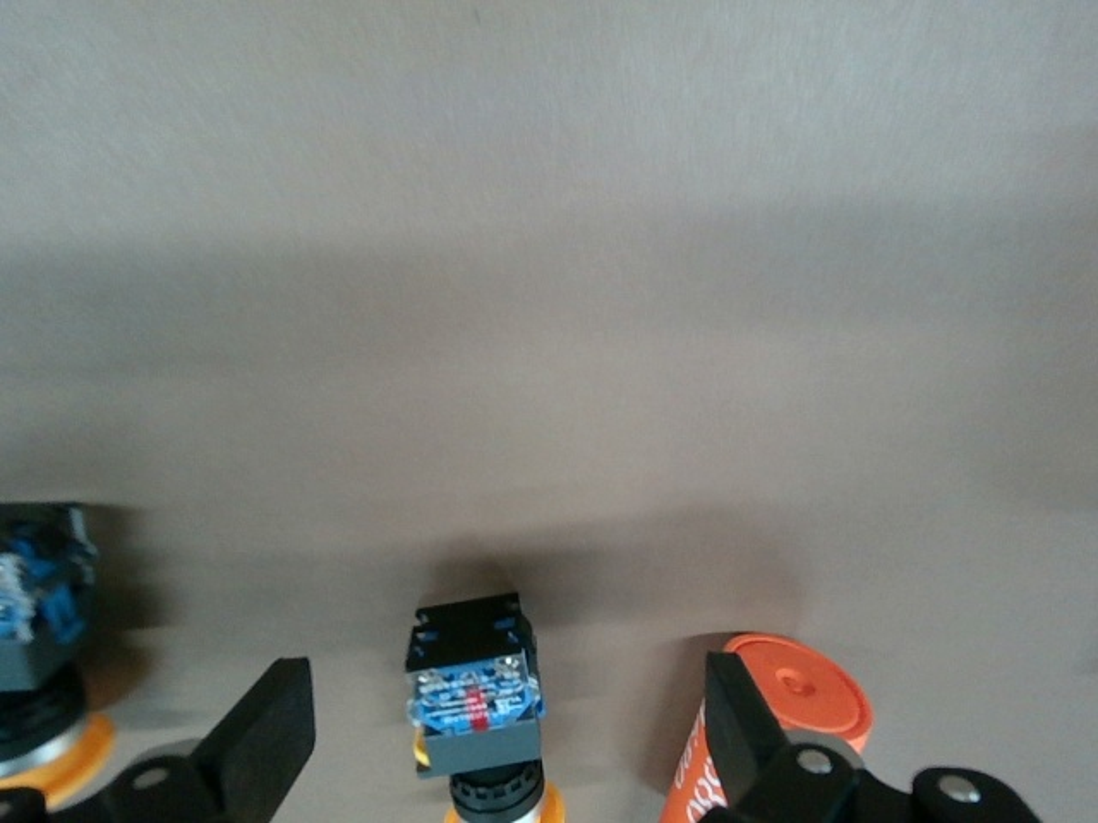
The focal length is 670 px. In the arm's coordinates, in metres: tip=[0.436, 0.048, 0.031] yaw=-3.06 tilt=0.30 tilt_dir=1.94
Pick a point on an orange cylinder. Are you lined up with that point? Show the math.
Orange cylinder: pixel (810, 693)
Where the gripper would land: (508, 576)
Offset right in the image ~ 0.089 m
Offset up in the image ~ -0.034 m
Image right, in the arm's axes = (cos(yaw), sin(yaw)) = (cos(-3.06), sin(-3.06)) = (-0.997, -0.082)
Image up, in the arm's axes = (-sin(yaw), cos(yaw)) = (0.082, -0.997)
Move = offset right * image right + offset up * image up = 0.089 * (-0.997, -0.082) + (-0.034) * (0.082, -0.997) = (-0.092, 0.027) m
Target = tip + move = (0.436, 0.048) + (-0.092, 0.027) = (0.344, 0.075) m
Distance to move = sqrt((-0.092)**2 + 0.027**2) = 0.096 m
Lined up (within 0.02 m)? 0.096 >= 0.02, so no
